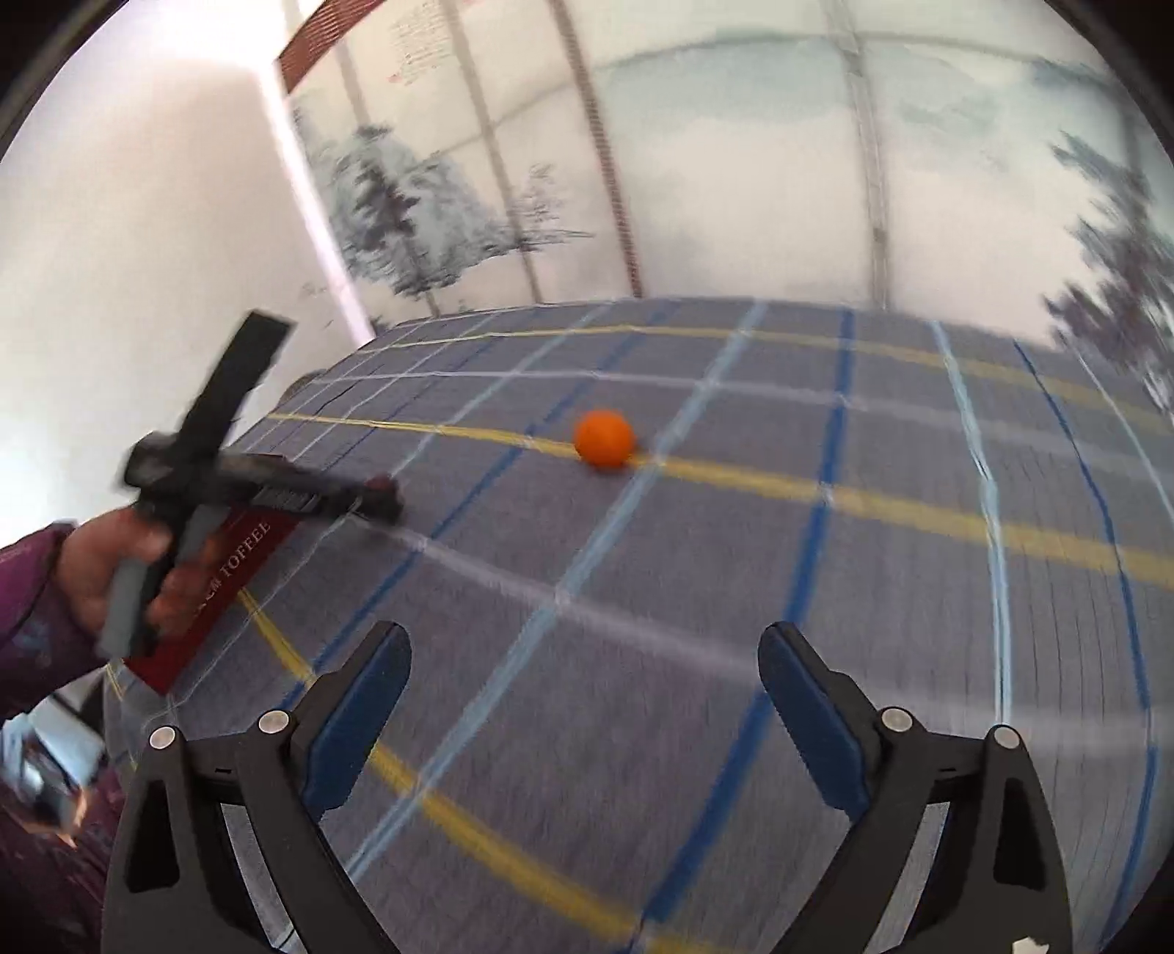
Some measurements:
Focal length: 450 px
the small orange seen at (605,442)_width (cm)	3.8
lens-to-small orange seen at (605,442) distance (cm)	26.9
